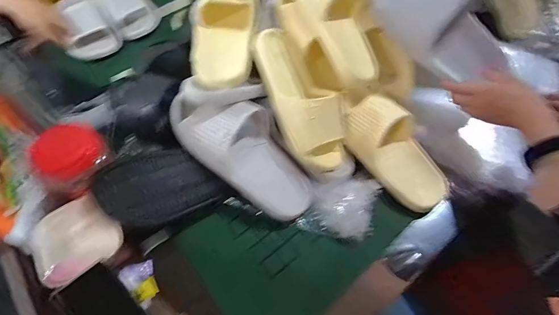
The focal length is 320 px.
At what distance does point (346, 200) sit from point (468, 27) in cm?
34.7

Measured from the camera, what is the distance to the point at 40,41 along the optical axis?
2.275 ft

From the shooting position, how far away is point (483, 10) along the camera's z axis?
0.794 m

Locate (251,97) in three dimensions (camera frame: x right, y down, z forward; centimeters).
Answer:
(-4.4, -9.6, 51.2)

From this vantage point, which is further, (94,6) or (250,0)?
(94,6)

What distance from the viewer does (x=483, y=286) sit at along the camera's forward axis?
20.52 inches

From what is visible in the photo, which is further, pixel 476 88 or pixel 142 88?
pixel 142 88

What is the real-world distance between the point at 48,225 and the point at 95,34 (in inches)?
18.86

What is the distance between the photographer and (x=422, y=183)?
0.533 meters

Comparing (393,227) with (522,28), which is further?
(522,28)

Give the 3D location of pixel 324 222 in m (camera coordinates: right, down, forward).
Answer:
(0.072, 0.106, 0.516)

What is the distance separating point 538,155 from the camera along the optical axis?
456 mm

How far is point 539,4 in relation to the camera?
0.700 m

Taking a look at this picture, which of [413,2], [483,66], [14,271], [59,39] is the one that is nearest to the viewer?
[14,271]

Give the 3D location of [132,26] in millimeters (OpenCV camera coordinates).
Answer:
(-351, -313, 760)

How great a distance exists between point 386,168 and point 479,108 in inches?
6.78

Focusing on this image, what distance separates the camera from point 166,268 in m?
0.498

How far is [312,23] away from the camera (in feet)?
1.669

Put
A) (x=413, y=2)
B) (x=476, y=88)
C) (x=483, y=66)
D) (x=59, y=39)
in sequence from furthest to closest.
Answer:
(x=59, y=39) → (x=413, y=2) → (x=483, y=66) → (x=476, y=88)

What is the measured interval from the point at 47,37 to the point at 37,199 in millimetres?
429

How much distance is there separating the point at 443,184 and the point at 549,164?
14.1 cm

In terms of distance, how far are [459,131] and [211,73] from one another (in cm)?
45.8

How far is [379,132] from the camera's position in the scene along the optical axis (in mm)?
525
